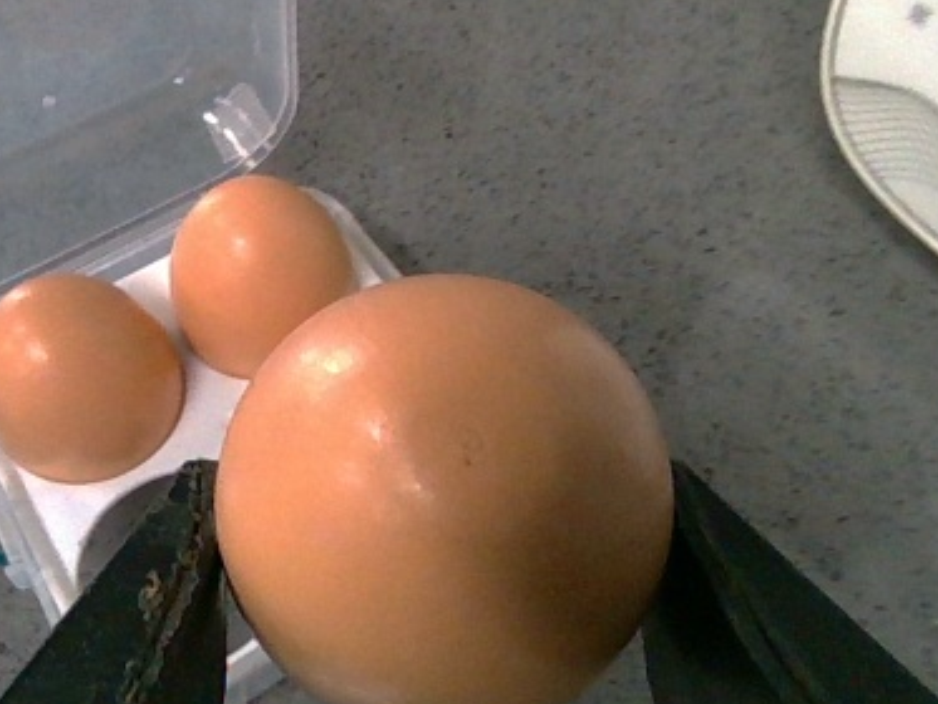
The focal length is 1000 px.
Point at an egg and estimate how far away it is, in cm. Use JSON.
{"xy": [446, 478], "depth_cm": 8.1}
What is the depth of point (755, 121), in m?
0.31
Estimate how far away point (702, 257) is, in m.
0.28
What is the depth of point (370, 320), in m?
0.09
